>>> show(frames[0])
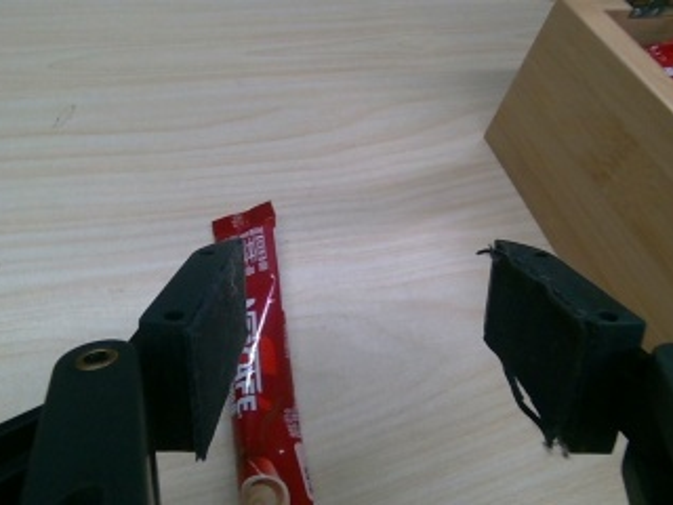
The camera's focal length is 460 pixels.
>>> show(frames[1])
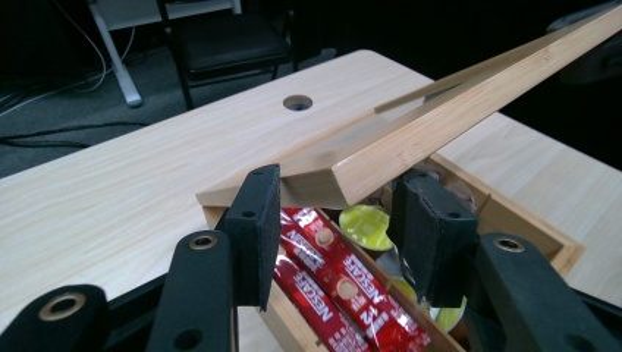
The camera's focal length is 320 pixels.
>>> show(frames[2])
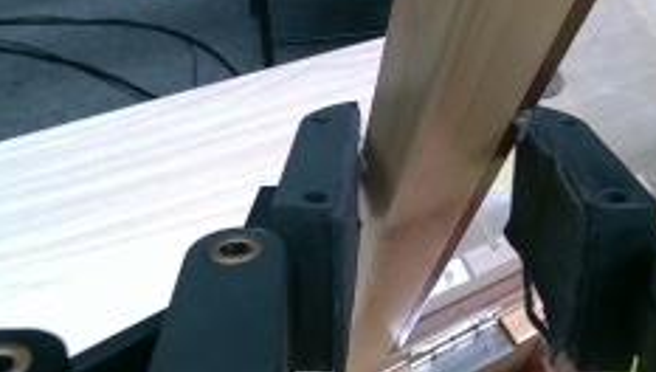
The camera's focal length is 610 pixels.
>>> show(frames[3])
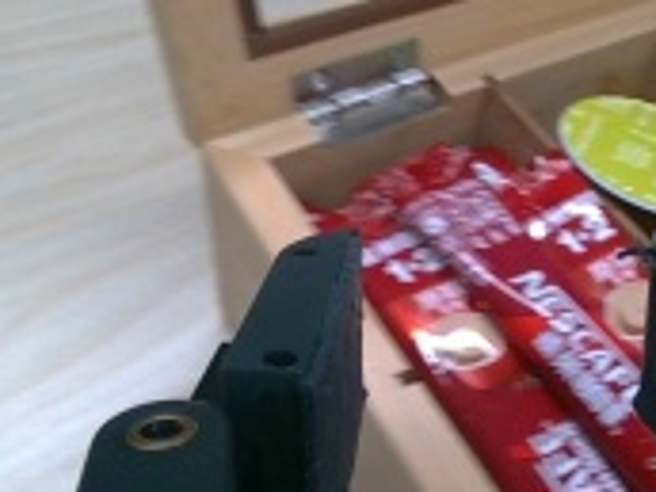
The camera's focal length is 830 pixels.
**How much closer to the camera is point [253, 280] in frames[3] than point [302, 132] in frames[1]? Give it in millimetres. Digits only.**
268

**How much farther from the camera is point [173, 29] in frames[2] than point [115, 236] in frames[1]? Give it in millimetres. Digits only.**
1193

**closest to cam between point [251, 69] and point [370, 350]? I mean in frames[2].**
point [370, 350]

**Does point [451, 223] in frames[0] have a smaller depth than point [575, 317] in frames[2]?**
no

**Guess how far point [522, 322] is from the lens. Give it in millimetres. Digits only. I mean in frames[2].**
223

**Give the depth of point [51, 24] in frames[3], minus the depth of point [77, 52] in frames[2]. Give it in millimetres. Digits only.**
-1128

